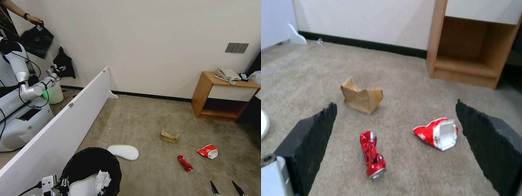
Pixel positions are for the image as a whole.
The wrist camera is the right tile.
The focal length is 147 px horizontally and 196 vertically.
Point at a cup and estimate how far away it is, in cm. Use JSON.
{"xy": [438, 134], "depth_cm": 50.0}
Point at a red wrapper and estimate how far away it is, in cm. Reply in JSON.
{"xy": [372, 153], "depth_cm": 41.4}
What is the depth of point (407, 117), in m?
0.642
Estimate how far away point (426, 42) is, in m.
1.178
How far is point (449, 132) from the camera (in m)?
0.521
